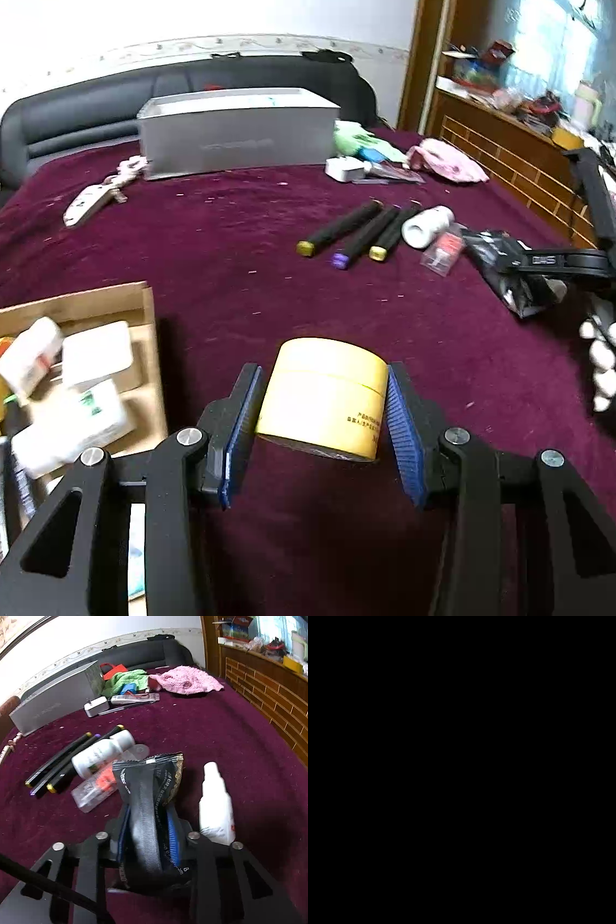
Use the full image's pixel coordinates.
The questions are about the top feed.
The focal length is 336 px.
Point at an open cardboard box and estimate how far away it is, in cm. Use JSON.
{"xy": [150, 313], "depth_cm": 20.3}
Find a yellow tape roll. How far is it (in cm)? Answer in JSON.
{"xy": [324, 400], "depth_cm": 9.2}
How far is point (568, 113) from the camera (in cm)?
83.4
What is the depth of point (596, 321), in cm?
20.1
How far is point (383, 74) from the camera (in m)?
1.582
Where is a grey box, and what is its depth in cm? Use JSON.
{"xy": [237, 137], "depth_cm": 42.0}
